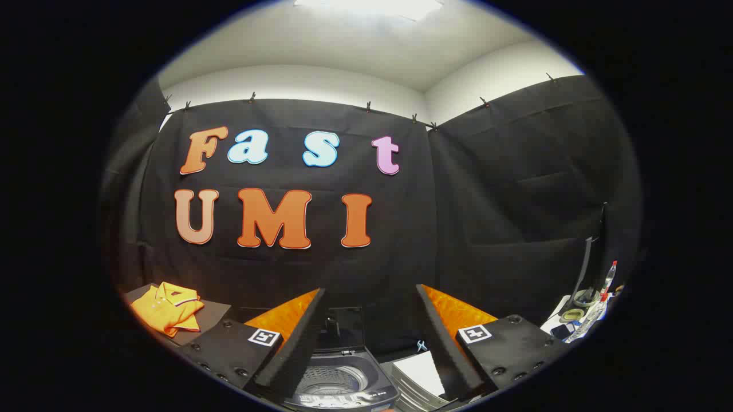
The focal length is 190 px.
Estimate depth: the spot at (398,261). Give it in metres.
1.04 metres.
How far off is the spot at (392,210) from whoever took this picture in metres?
1.06 metres.
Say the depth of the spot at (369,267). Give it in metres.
0.97 metres.
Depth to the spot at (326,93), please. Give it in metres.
1.56 metres.
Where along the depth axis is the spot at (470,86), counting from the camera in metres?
1.31 metres.
